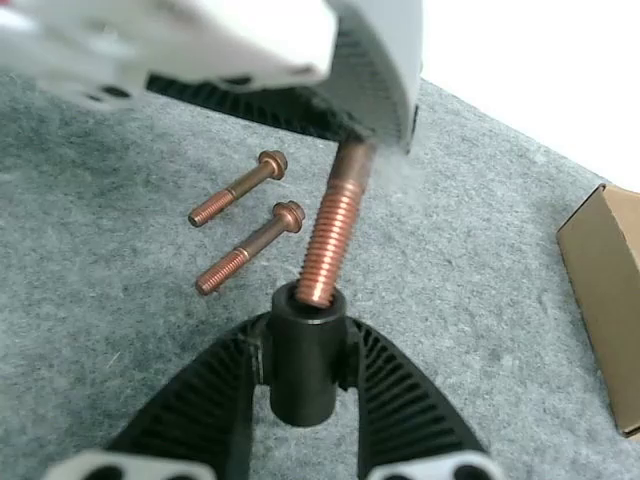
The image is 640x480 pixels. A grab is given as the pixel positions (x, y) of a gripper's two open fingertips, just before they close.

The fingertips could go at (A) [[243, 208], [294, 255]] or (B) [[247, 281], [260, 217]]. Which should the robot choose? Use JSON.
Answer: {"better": "A", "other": "slips"}

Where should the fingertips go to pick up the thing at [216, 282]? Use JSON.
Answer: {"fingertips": [[230, 231], [272, 270]]}

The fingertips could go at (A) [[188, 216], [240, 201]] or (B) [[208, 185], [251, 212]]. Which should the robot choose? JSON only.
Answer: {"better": "B", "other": "too_narrow"}

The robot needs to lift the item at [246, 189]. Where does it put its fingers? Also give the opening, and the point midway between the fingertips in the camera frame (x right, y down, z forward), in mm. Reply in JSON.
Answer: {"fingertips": [[218, 179], [261, 206]], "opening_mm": 33, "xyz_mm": [-56, -29, 275]}

